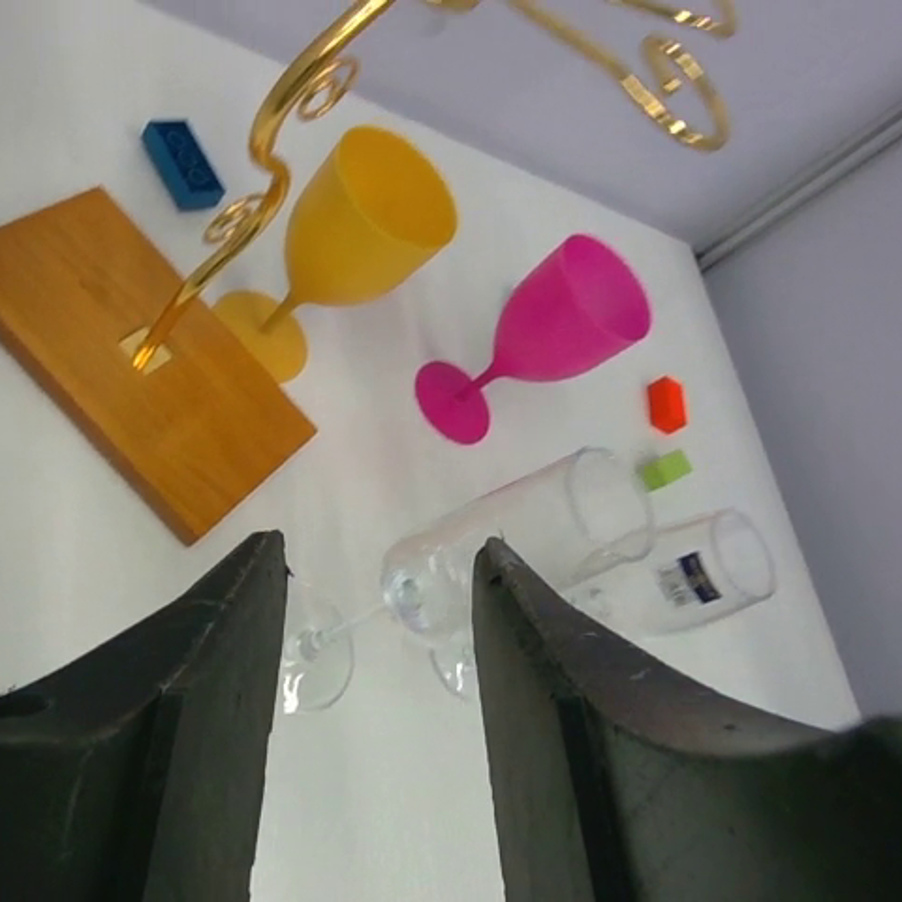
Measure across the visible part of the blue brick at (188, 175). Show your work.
True size ≈ 7.4 cm
Opposite edges: (157, 120), (206, 207)
Size in the image = √((206 - 157)² + (207 - 120)²) = 100 px
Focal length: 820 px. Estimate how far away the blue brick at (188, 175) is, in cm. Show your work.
Distance = focal length · true size / size in the image = 820 · 7.4 / 100 = 60.7 cm
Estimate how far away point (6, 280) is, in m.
0.454
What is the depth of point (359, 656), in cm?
50.3
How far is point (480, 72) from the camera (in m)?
0.768
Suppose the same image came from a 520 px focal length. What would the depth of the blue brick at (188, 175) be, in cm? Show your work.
Distance = focal length · true size / size in the image = 520 · 7.4 / 100 = 38.5 cm
